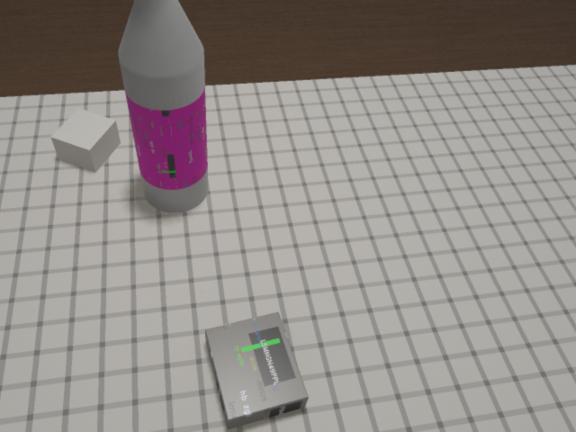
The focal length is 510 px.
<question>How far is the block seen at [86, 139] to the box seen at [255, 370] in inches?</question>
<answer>13.1</answer>
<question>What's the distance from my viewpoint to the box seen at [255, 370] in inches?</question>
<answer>17.5</answer>
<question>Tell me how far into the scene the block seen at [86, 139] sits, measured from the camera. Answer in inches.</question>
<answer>22.8</answer>
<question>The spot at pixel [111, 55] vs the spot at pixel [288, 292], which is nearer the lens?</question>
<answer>spot at pixel [288, 292]</answer>
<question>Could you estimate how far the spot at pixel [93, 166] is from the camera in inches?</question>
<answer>23.3</answer>
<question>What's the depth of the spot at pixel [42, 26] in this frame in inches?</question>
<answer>89.7</answer>
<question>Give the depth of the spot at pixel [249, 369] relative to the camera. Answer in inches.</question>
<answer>17.5</answer>
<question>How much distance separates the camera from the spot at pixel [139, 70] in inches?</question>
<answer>16.9</answer>
